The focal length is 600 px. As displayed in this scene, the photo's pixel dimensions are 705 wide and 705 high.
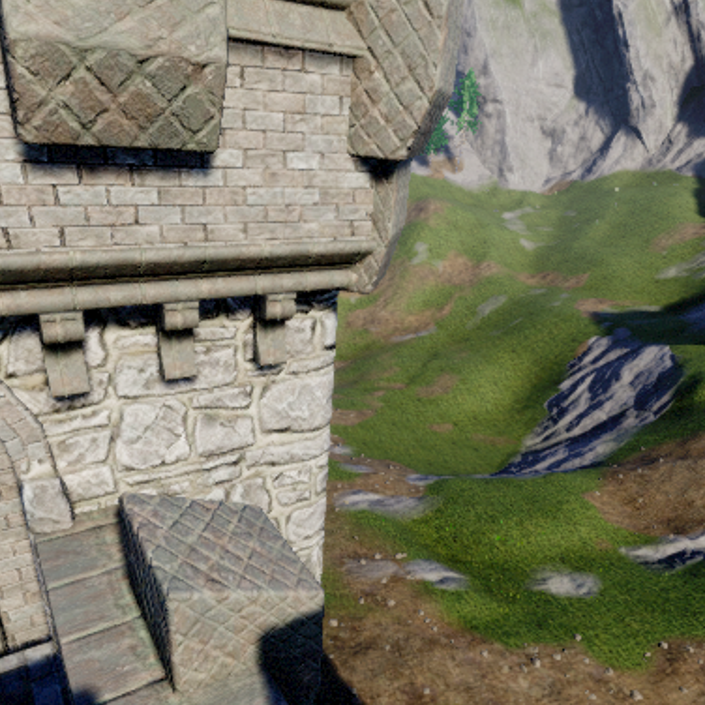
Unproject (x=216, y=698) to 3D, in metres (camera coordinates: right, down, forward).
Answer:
(-1.01, 2.57, 4.21)

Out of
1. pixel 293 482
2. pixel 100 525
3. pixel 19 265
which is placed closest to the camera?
pixel 19 265

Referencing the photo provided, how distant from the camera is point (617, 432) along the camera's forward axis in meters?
36.5

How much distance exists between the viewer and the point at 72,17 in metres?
4.01

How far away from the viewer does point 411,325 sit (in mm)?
62625

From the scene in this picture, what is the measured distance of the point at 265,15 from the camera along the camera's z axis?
5091mm

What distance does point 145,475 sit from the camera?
6.41m

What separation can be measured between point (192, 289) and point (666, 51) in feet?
307

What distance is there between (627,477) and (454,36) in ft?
94.4

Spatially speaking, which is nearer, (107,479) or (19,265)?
(19,265)

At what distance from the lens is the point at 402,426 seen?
144 ft

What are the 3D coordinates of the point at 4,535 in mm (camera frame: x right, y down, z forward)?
(-3826, 2045, 6571)

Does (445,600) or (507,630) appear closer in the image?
(507,630)

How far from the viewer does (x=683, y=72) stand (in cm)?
7966

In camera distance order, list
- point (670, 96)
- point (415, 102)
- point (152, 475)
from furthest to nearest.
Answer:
point (670, 96), point (152, 475), point (415, 102)

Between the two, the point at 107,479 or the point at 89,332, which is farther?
the point at 107,479

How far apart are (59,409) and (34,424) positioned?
0.25 meters

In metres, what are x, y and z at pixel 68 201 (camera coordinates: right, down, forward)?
(-2.14, -1.11, 4.79)

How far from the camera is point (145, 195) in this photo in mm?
5055

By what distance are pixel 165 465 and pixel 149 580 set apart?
2.29 meters

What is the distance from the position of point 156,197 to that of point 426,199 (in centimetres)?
7341

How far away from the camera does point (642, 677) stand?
18064mm

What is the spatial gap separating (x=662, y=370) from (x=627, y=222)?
36.4m
